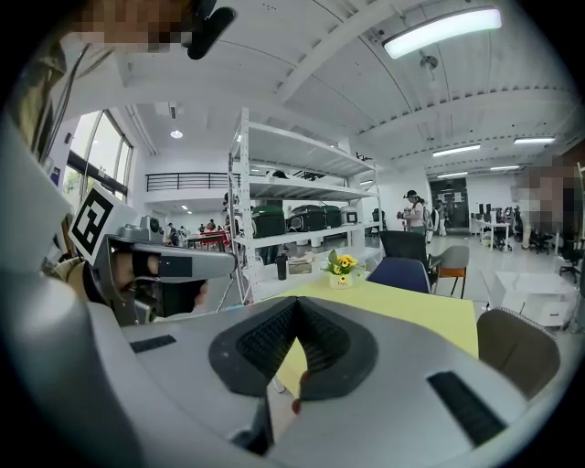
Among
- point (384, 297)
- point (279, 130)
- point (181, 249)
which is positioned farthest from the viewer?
point (279, 130)

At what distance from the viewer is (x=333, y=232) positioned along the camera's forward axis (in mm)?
1292

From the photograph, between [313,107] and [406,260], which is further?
[313,107]

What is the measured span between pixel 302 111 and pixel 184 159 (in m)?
6.451

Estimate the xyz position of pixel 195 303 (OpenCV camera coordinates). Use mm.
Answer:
(-127, 92, 142)

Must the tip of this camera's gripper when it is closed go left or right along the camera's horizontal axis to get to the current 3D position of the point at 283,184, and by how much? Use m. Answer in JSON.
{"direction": "left", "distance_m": 0.076}

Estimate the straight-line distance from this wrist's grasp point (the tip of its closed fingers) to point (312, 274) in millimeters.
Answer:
1138

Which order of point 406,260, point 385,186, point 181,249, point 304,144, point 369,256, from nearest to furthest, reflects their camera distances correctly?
point 181,249 < point 406,260 < point 304,144 < point 369,256 < point 385,186

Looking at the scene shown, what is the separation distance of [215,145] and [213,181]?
171.2 centimetres

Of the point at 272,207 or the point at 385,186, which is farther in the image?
the point at 385,186

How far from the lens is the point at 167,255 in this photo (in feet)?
0.323

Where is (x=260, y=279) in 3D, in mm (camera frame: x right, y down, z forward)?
(-296, 420, 1146)

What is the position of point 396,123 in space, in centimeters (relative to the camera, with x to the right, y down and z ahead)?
(192.2, -203.7, 186.8)

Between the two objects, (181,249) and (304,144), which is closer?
(181,249)

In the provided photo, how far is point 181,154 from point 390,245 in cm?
819.6

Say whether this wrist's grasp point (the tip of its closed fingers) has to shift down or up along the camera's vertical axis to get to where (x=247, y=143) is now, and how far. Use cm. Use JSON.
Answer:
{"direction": "up", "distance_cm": 65.6}

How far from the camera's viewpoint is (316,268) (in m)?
1.315

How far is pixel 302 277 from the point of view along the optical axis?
3.751 ft

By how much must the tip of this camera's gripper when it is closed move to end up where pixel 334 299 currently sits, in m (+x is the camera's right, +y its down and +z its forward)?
(0.189, 0.266, 0.485)

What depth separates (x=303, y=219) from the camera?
121.3cm

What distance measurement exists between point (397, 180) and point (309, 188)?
17.950 ft

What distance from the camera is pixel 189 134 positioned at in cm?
377.3

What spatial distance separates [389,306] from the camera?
18.02 inches

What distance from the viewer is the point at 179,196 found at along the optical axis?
17.098 feet

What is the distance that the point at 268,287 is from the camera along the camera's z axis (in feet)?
3.271

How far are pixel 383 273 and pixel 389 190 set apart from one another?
5.540 meters

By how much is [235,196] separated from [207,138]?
16.987 ft
